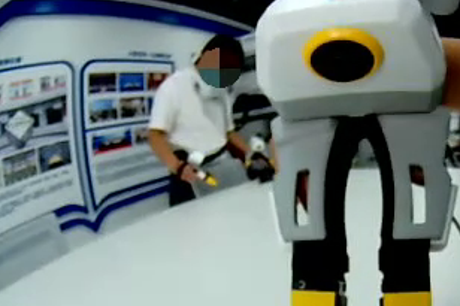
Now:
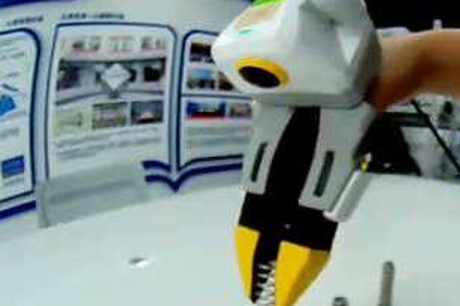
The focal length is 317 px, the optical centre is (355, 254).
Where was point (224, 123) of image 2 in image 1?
[132, 151]
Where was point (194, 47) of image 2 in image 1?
[93, 78]
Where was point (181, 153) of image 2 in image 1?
[95, 191]
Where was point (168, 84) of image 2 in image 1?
[71, 122]
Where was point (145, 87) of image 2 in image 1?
[49, 130]
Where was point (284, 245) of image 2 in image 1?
moved
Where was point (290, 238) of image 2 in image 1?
moved
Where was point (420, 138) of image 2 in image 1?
hidden
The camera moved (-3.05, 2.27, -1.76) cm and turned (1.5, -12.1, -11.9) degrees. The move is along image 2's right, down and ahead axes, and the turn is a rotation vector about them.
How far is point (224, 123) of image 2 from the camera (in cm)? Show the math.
In image 1: (132, 151)
Lens distortion: too large to triangulate
Depth ≈ 230.2 cm
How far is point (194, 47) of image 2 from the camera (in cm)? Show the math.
In image 1: (93, 78)
Lens distortion: too large to triangulate
Depth ≈ 180.5 cm
